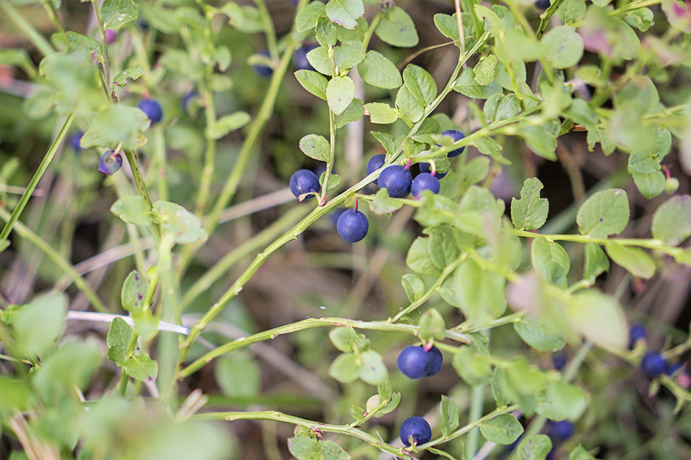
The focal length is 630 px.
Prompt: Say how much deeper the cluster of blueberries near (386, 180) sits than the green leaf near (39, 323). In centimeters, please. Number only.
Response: 2.6

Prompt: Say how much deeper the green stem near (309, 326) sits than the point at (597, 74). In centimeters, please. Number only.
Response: 2.7

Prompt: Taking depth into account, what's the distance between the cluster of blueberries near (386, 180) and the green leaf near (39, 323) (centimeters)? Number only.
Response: 8.1

